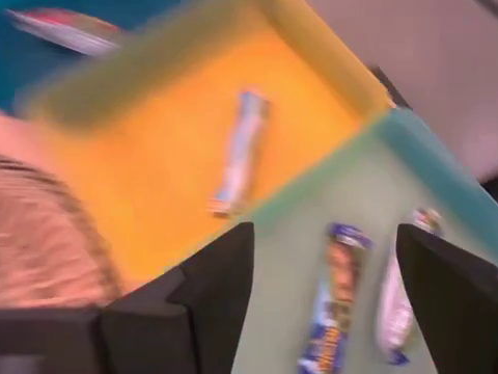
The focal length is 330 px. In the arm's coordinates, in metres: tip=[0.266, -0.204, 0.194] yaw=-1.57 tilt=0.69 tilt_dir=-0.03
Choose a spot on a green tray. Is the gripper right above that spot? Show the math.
Green tray: at (433, 178)
Spot straight below the gripper: (301, 278)
Error right in the image ≈ 0.122 m
Error up in the image ≈ 0.089 m
Image right, in the arm's axes = (cos(yaw), sin(yaw)) = (cos(-1.57), sin(-1.57)) = (0.001, -1.000)
Image up, in the arm's axes = (-sin(yaw), cos(yaw)) = (1.000, 0.001)
Move = error right · image right + error up · image up = 0.122 · (0.001, -1.000) + 0.089 · (1.000, 0.001) = (0.089, -0.122) m
Goal = tip + move = (0.266, -0.204) + (0.089, -0.122) = (0.355, -0.326) m
Length of the move = √(0.089² + (-0.122)²) = 0.151 m
Lined up (within 0.02 m)? 0.151 ≥ 0.02, so no
